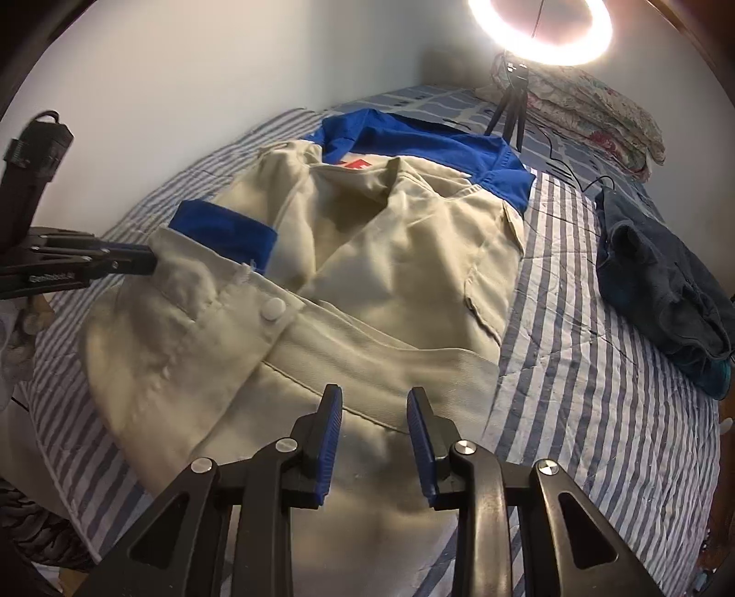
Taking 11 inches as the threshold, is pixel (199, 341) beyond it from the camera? no
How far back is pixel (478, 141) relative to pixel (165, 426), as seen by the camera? 9.3 inches
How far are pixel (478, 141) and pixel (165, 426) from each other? 19.5 inches
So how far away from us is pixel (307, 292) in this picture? 7.2 inches
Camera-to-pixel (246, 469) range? 2.6 inches
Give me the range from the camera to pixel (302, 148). 10.4 inches
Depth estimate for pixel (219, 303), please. 6.0 inches
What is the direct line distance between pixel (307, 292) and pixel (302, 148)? 7.5 inches
